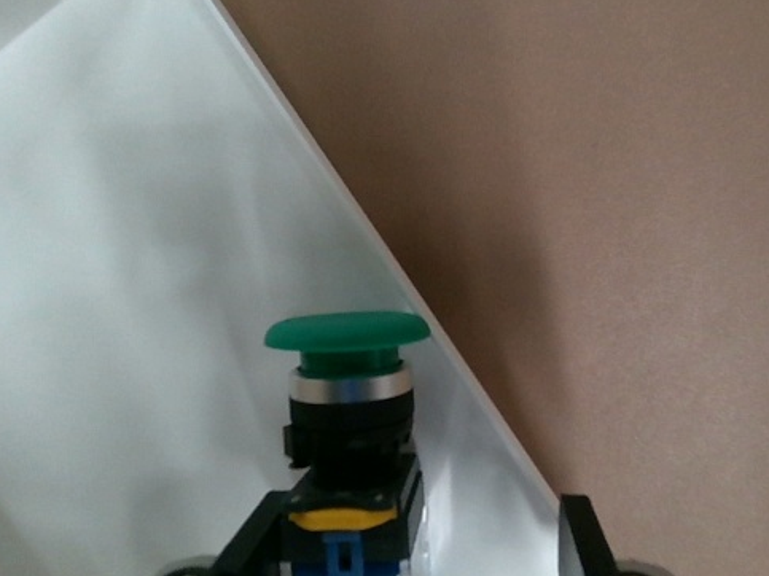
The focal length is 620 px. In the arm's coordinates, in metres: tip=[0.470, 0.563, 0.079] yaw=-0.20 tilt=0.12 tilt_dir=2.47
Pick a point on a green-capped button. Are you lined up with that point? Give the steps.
Green-capped button: at (346, 471)
Where the gripper would land: (433, 522)
Offset right in the picture ~ -0.017 m
Offset up in the picture ~ 0.021 m
Picture right, in the arm's axes = (cos(yaw), sin(yaw)) = (cos(-0.20), sin(-0.20)) = (0.980, -0.199)
Picture up, in the arm's axes = (-sin(yaw), cos(yaw)) = (0.199, 0.980)
Move = offset right * picture right + offset up * picture up = -0.017 * (0.980, -0.199) + 0.021 * (0.199, 0.980) = (-0.012, 0.024) m
New position = tip + move = (0.470, 0.563) + (-0.012, 0.024) = (0.458, 0.587) m
Length of the move = sqrt((-0.012)**2 + 0.024**2) = 0.027 m
Lined up (within 0.02 m)? 0.027 >= 0.02, so no
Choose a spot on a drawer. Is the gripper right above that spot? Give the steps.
Drawer: at (118, 282)
Where the gripper would land: (433, 522)
Offset right in the picture ~ -0.092 m
Offset up in the picture ~ 0.064 m
Picture right, in the arm's axes = (cos(yaw), sin(yaw)) = (cos(-0.20), sin(-0.20)) = (0.980, -0.199)
Picture up, in the arm's axes = (-sin(yaw), cos(yaw)) = (0.199, 0.980)
Move = offset right * picture right + offset up * picture up = -0.092 * (0.980, -0.199) + 0.064 * (0.199, 0.980) = (-0.077, 0.081) m
New position = tip + move = (0.470, 0.563) + (-0.077, 0.081) = (0.393, 0.644) m
Length of the move = sqrt((-0.077)**2 + 0.081**2) = 0.112 m
Lined up (within 0.02 m)? 0.112 >= 0.02, so no
